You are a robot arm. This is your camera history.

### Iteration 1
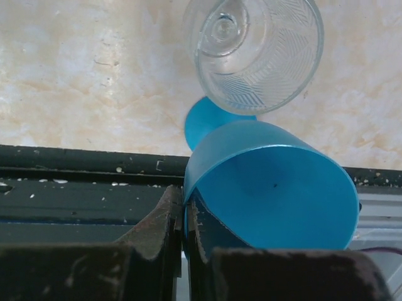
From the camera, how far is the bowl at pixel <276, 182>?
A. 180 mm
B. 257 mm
A.
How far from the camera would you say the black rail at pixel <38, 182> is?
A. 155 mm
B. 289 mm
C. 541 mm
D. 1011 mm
B.
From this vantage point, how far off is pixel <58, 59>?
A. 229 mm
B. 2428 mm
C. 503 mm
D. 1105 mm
A.

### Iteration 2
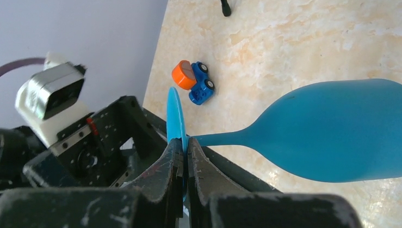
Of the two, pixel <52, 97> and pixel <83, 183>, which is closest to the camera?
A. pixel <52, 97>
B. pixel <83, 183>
A.
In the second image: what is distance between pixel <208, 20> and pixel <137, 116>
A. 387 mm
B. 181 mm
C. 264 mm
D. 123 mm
A.
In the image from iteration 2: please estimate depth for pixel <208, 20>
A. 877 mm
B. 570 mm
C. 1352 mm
B.

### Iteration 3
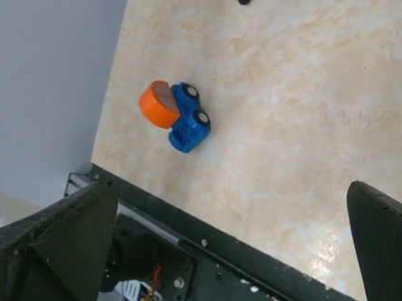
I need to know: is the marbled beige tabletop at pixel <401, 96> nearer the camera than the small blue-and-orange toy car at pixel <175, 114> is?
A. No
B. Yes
B.
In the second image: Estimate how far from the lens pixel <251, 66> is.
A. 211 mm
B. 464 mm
B.
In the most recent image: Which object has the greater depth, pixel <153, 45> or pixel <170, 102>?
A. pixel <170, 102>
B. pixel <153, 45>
B.
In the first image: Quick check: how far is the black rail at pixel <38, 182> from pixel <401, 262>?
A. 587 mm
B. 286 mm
A.
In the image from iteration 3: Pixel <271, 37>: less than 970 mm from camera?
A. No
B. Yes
B.
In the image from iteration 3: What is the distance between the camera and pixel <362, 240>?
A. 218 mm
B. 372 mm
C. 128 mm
C.
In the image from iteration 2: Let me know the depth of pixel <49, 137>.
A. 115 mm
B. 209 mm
B.
